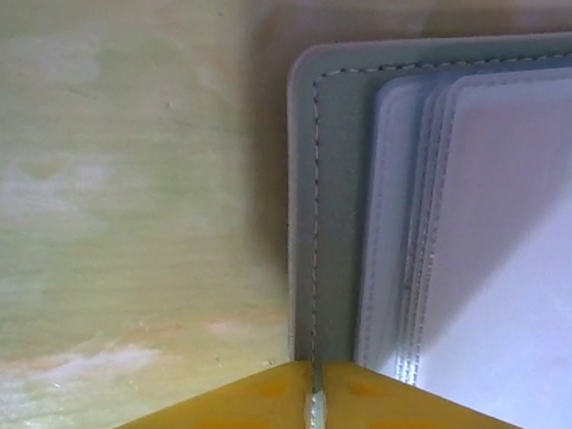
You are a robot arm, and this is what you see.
Give the 3D distance separating the point at (52, 274) and the point at (383, 403).
Answer: 5.1 centimetres
What distance separates the point at (72, 119) from the camera?
Answer: 7.0 centimetres
distance from camera to the point at (396, 251)?
Answer: 8.8 centimetres
Report the point-to-point distance between the point at (20, 416) and the point at (189, 10).
Answer: 6.9 centimetres
The point at (72, 119) is how far from the point at (511, 190)?
Answer: 6.8 centimetres
